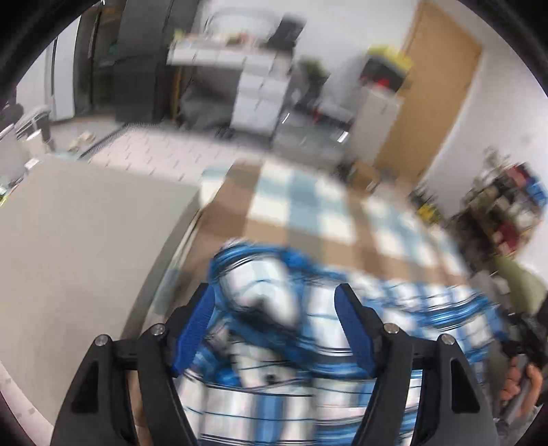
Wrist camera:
Q1. Find the depth of the point at (302, 120). [meters] Reply in plain English.
A1. It's roughly 1.15 m from the lens.

Q2. Estimate the distance between the camera and the point at (411, 152). [meters] Reply in plain English.
A2. 1.72 m, roughly.

Q3. Kindly provide the distance between the point at (416, 225) and the point at (432, 254). [meters] Reply in plain English.
A3. That's roughly 0.09 m.

Q4. Would you say the point at (249, 166) lies more than 0.6 m from where the camera is?
A4. no

Q5. What's the z-distance of the point at (119, 159) from the camera (meters)? Reply in plain English.
A5. Close to 1.02 m.

Q6. Estimate the depth separation of the point at (445, 194) relative to the point at (432, 254). [meters] Reply in plain English.
A6. The point at (445, 194) is 1.15 m farther back.

Q7. Guess how far the point at (416, 225) is from the lens. [meters] Reply in plain English.
A7. 0.45 m from the camera.

